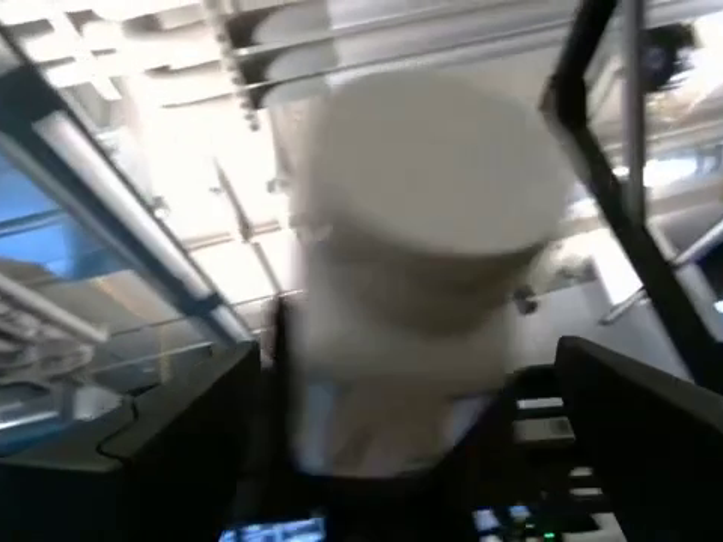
Input: For this image, determine the depth of the point at x=451, y=277. No need to be exact. Answer in a sentence.
Output: From the look of it, the point at x=451, y=277 is 0.07 m from the camera.
Input: please estimate depth for the point at x=59, y=60
No need to be exact. Answer in a sentence.
Output: The distance from the camera to the point at x=59, y=60 is 1.54 m.
Input: what is distance between the point at x=451, y=277 and the point at x=183, y=337
No need to be exact. Answer in a sentence.
Output: Between the point at x=451, y=277 and the point at x=183, y=337, the distance is 4.64 m.
Input: Tell me the distance from the camera to the point at x=422, y=268. No need to be exact. Answer in a sentence.
Output: The camera sees the point at x=422, y=268 at a depth of 0.07 m.
Input: Tell me the distance from the viewpoint to the point at x=371, y=330. No need to be exact. Answer in a sentence.
Output: From the look of it, the point at x=371, y=330 is 0.08 m from the camera.
Input: What's the camera's distance to the point at x=606, y=485? No need to be exact. Answer in a sentence.
Output: From the viewpoint of this photo, the point at x=606, y=485 is 0.09 m away.
Input: What depth would a depth sensor at the camera report for the point at x=89, y=170? No need to be exact. Answer in a sentence.
Output: Seen from the camera, the point at x=89, y=170 lies at a depth of 1.18 m.
Input: What is the depth value of the point at x=183, y=337? No need to be exact. Answer in a sentence.
Output: The point at x=183, y=337 has a depth from the camera of 4.37 m.
